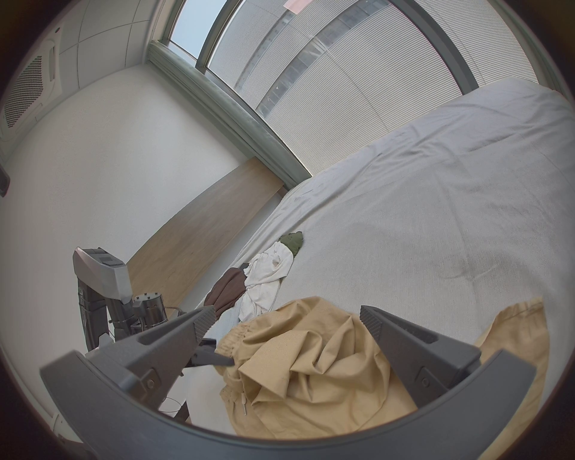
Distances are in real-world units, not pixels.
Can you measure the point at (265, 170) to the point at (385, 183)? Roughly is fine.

47 in.

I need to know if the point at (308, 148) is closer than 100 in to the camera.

Yes.

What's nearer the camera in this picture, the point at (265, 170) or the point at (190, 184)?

The point at (190, 184).

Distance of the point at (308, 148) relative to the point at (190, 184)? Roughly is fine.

40 in.

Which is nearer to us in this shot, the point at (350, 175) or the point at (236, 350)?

The point at (236, 350).

